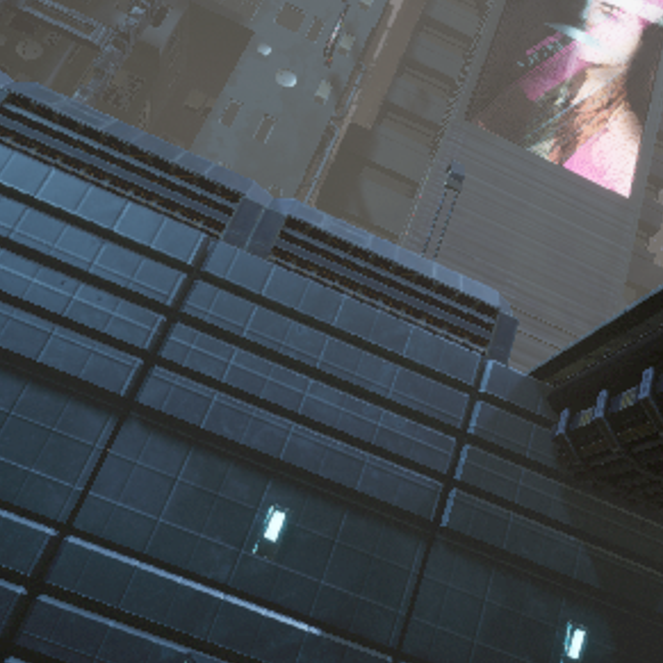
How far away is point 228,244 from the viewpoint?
47.4 ft

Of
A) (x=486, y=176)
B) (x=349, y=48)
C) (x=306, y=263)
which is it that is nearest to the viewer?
(x=306, y=263)

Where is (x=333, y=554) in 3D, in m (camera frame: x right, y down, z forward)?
(0.07, 3.98, 12.98)

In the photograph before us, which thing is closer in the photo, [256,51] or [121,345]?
[121,345]

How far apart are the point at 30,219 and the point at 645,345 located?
436 inches

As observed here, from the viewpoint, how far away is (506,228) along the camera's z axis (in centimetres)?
2957

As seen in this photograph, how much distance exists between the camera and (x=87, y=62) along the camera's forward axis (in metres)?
31.5

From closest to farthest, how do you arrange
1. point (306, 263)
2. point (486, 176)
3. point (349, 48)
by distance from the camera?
point (306, 263)
point (486, 176)
point (349, 48)

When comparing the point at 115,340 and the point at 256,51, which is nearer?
the point at 115,340

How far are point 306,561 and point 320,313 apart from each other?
4.65 m

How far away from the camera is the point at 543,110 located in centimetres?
5375

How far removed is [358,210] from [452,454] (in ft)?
64.3

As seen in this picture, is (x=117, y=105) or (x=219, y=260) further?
(x=117, y=105)

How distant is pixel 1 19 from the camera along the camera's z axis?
2962cm

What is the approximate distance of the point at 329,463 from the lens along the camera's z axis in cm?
1331

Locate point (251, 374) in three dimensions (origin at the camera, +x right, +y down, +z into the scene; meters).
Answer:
(-1.44, 0.81, 13.58)

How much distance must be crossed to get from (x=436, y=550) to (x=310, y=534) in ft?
7.79

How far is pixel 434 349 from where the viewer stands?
573 inches

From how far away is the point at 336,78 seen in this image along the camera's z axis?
106ft

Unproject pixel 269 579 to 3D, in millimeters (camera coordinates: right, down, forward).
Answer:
(-1026, 4284, 12607)

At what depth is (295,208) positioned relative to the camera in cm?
1588

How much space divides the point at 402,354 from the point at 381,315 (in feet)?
2.91

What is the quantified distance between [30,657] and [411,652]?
6.18 meters
